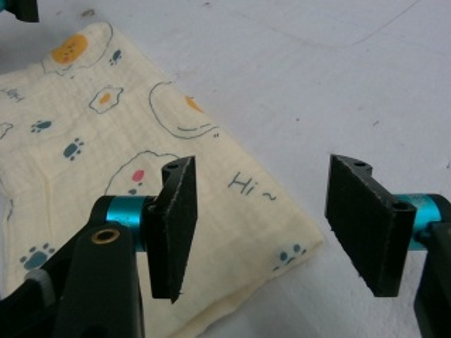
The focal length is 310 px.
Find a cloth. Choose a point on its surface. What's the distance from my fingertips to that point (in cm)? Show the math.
Where the fingertips would meet: at (254, 186), depth ≈ 11.2 cm
Cloth: at (85, 119), depth ≈ 23.6 cm
Forward = object depth - fingertip depth = 23.6 - 11.2 = 12.4 cm
Right of the fingertips ≈ -12.1 cm
Down from the fingertips ≈ -4.5 cm
Distance = √(forward² + right² + down²) = √(12.4² + (-12.1)² + (-4.5)²) = 17.9 cm
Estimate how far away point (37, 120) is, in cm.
24.2
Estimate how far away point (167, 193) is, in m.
0.080
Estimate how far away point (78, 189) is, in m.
0.192
